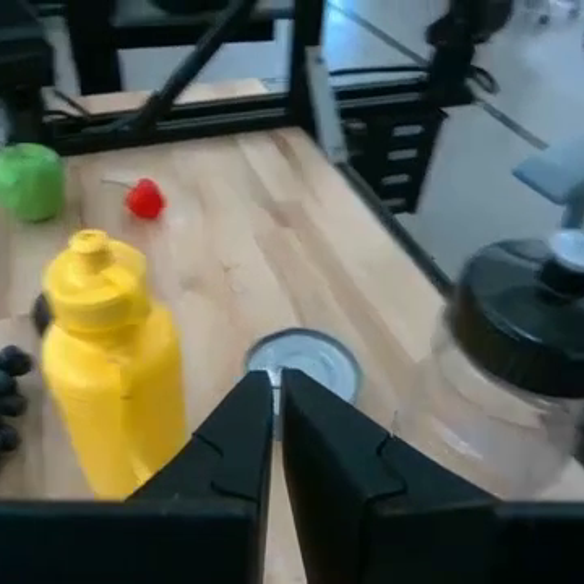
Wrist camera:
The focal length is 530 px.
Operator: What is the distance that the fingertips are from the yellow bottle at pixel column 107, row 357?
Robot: 15.6 centimeters
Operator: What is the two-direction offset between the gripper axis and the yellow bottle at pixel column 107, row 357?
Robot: left 6.8 centimeters, then down 5.7 centimeters
